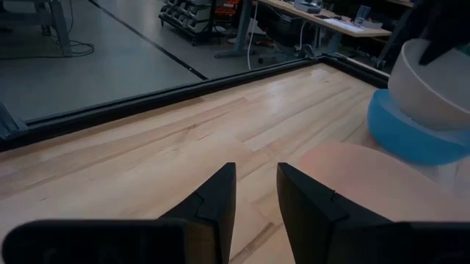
How far left or right should I steer the arm to line up with the blue bowl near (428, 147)? Reply in plain English.
257 mm to the right, more or less.
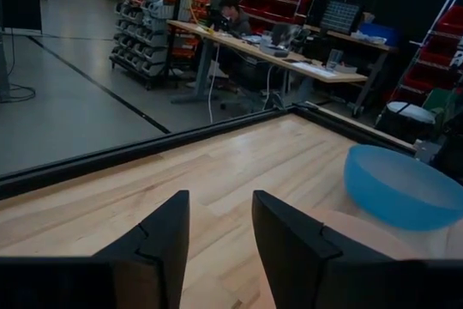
How far left or right should I steer the arm to line up with the blue bowl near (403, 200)? Reply in plain English.
246 mm to the right, more or less.
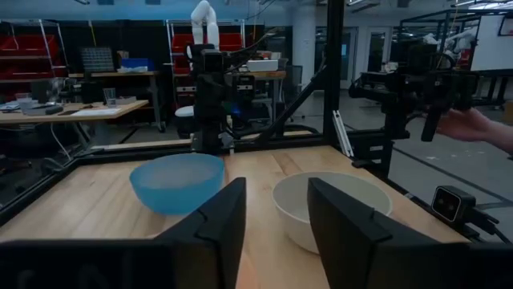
How far left or right should I steer the arm to line up with the pale grey-white bowl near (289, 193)? Reply in plain English.
43 mm to the right, more or less.
